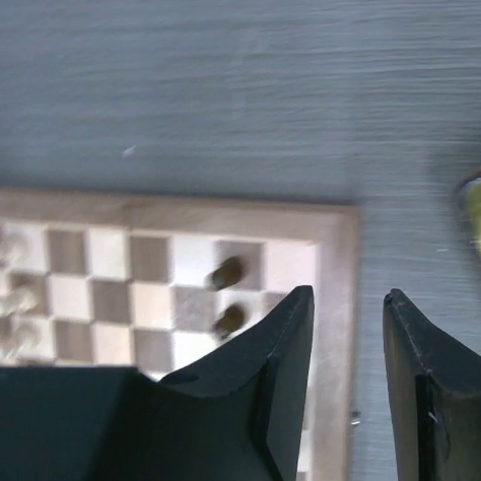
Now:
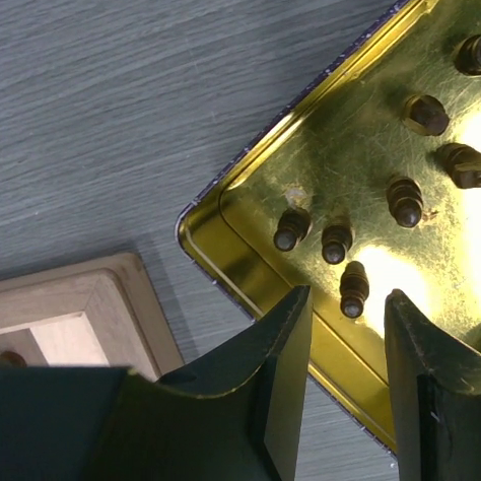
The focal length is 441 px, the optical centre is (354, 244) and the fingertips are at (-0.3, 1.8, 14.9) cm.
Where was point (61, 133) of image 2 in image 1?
[346, 99]
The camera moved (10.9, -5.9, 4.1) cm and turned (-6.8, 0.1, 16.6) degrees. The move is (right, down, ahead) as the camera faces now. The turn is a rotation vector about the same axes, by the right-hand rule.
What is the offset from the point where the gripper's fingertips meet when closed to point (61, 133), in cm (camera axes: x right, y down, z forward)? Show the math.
In image 1: (346, 99)
Lens distortion: small
With the camera's turn undone = (346, 99) rotated by (6.8, -0.1, -16.6) degrees = (294, 48)
Shift in x = 294 − 61 = 233 px
Pixels from centre = 294 − 354 = -60 px
Depth = (focal length × move right − pixels from centre × move ahead) / shift = (441 × 10.9 − (-60) × 4.1) / 233 = (4806.9 − (-246)) / 233 = 5052.9 / 233 = 21.7 cm
Right of the camera ≈ -14.6 cm
Down from the camera ≈ -5.5 cm
Offset = (right, down, depth) − fingertips = (-14.6, -5.5, 21.7) − (-0.3, 1.8, 14.9) = (-14.3, -7.3, 6.8) cm
Between the fingers? no
